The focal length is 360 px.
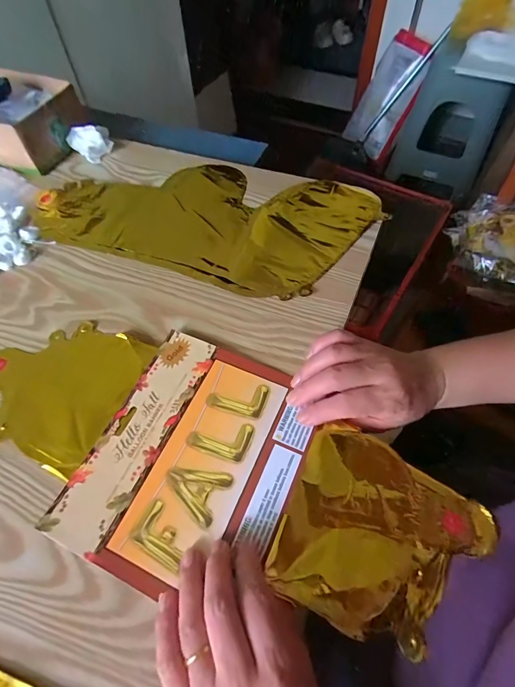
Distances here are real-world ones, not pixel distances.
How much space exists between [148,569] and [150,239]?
341 mm

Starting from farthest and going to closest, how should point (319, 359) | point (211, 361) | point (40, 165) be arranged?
point (40, 165) → point (211, 361) → point (319, 359)

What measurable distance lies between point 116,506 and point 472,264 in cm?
70.8

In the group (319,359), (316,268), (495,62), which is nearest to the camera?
(319,359)

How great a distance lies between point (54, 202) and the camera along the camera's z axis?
1.604 ft

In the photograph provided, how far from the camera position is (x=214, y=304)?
15.00 inches

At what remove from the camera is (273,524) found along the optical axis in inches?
10.37

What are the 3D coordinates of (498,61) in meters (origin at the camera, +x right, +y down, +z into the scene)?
(0.894, -1.045, 1.334)

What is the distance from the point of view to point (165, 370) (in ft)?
1.097

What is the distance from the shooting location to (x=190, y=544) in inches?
10.21

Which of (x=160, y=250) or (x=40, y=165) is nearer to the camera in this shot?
(x=160, y=250)

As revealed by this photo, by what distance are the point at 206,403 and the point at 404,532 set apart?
0.605 feet

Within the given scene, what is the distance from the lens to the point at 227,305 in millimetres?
380

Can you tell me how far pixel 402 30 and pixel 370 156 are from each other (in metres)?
0.484

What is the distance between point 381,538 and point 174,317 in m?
0.268

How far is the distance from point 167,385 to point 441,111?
1728 millimetres

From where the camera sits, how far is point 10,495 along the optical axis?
28.6 cm

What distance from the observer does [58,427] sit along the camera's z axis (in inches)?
12.28

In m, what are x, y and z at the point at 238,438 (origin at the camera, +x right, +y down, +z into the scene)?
(-0.016, 0.079, 0.297)

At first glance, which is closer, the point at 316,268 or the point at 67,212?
the point at 316,268

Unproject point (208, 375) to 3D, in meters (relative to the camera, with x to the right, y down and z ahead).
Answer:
(-0.044, 0.030, 0.329)

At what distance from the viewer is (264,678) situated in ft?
0.617

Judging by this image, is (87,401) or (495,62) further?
(495,62)
